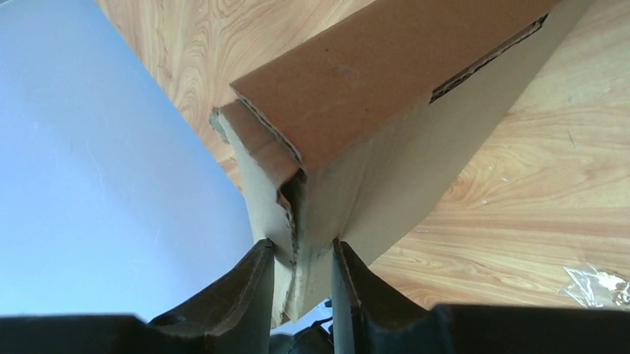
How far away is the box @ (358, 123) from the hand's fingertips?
Approximately 7.0 centimeters.

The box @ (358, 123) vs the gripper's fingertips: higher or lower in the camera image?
Higher.

